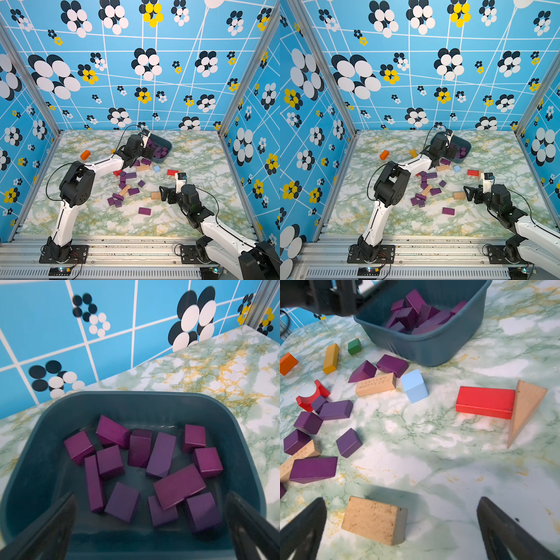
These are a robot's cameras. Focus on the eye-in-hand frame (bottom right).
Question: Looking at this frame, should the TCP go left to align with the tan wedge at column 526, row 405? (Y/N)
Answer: N

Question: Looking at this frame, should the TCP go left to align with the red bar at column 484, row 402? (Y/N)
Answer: N

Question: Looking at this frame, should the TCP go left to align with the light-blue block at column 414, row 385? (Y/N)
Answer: N

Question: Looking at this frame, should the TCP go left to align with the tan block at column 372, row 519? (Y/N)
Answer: Y

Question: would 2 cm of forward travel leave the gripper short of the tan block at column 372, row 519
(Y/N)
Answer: Y

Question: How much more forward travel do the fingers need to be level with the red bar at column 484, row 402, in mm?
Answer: 112 mm ahead.

